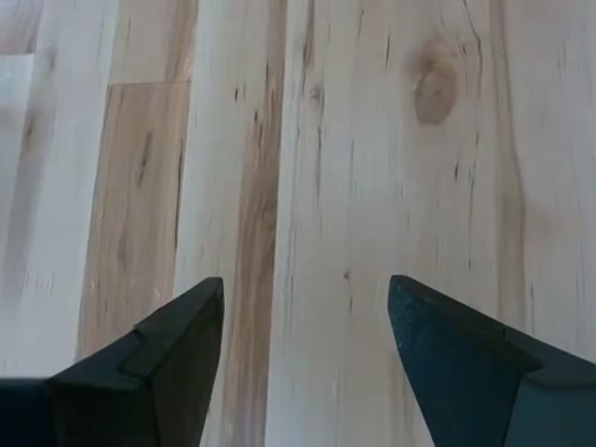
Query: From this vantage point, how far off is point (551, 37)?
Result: About 174 millimeters
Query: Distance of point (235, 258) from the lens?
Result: About 173 millimeters
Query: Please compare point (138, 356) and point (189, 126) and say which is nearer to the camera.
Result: Point (138, 356)
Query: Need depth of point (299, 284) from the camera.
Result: About 168 millimeters
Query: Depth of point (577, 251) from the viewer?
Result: About 159 millimeters
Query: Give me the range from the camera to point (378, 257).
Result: About 167 millimeters
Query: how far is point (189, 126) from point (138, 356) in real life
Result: About 143 millimeters
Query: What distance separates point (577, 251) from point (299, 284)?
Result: About 108 millimeters
